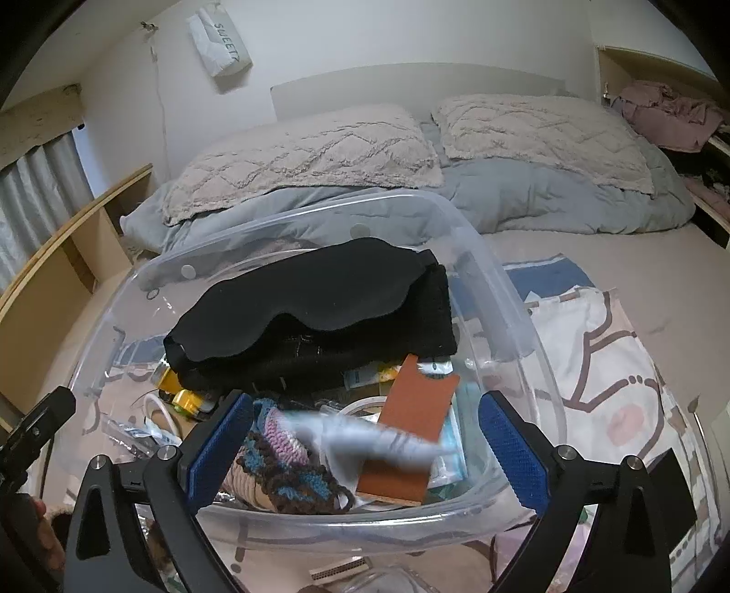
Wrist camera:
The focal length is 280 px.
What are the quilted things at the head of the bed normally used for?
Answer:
They are pillows, normally used for resting your head on while sleeping.
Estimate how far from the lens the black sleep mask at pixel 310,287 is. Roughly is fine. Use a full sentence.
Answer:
Seen from the camera, the black sleep mask at pixel 310,287 lies at a depth of 22 centimeters.
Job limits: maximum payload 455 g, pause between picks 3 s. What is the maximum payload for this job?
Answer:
The maximum payload is 455 g.
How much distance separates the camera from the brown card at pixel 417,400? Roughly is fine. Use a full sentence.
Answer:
Measured from the camera, the brown card at pixel 417,400 is 19 centimeters away.
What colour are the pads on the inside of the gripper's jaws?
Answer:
The pads are blue.
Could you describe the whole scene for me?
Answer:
A clear plastic bin full of assorted small items sits on a bed, with a gripper reaching over it. Inside are a folded black item, a knitted multicoloured item and a flat brown piece, along with something blurred by motion. Behind it are pillows, rumpled grey-blue bedding, a pale wall and some shelving.
